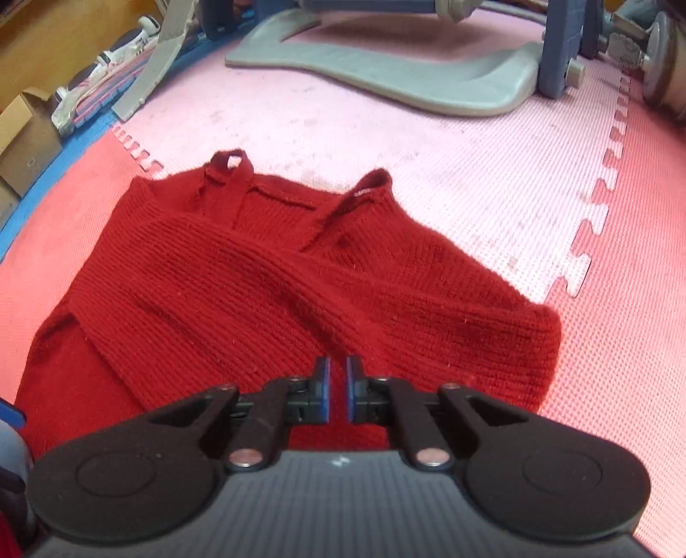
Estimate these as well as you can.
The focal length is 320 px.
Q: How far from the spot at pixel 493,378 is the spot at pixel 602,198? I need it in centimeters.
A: about 24 centimeters
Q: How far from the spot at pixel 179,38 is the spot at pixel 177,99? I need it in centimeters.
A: about 23 centimeters
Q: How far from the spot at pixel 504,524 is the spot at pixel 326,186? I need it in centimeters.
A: about 29 centimeters
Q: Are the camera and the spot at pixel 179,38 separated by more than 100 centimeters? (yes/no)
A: no
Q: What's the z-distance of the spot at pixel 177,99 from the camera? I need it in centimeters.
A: about 54 centimeters
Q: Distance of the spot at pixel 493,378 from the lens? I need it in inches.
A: about 6 inches
